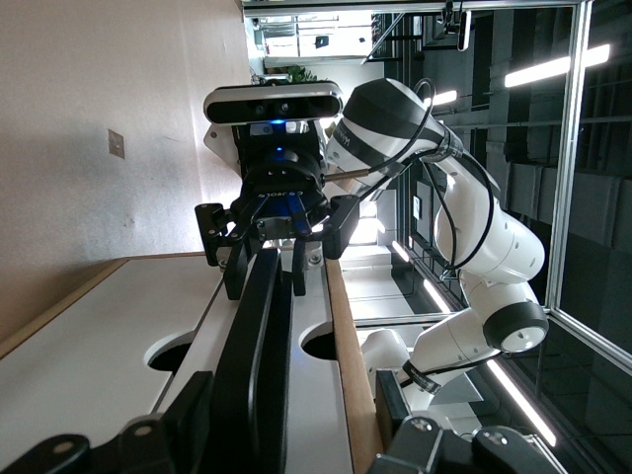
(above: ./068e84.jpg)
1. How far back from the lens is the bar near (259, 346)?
around 14.7 centimetres
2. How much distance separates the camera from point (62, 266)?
around 28.3 centimetres
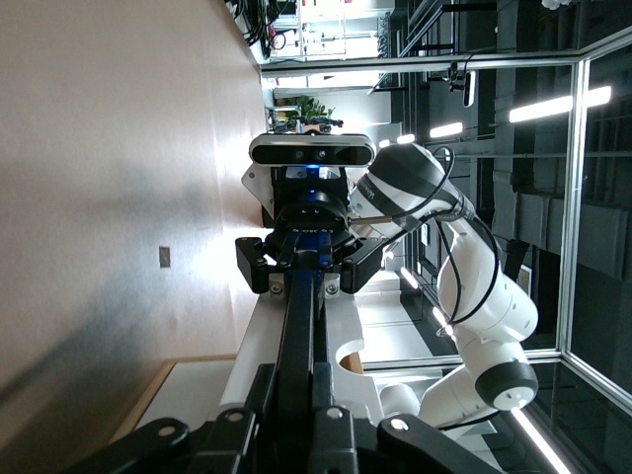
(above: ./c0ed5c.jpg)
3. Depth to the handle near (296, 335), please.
around 17.3 centimetres
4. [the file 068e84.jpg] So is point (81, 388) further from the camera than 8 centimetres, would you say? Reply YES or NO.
YES
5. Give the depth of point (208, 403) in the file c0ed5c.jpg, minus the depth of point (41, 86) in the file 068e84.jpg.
6.5 centimetres
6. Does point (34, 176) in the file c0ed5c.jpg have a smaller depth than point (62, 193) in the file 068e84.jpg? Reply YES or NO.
YES
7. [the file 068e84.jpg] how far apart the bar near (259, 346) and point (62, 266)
around 21.8 centimetres
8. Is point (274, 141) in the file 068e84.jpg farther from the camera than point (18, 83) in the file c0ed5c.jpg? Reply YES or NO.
YES
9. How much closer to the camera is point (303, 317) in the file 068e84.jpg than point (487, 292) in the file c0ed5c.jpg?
38.8 centimetres
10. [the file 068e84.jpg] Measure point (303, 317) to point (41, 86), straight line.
around 24.9 centimetres
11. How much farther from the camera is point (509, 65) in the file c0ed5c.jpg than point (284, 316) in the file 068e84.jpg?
112.6 centimetres
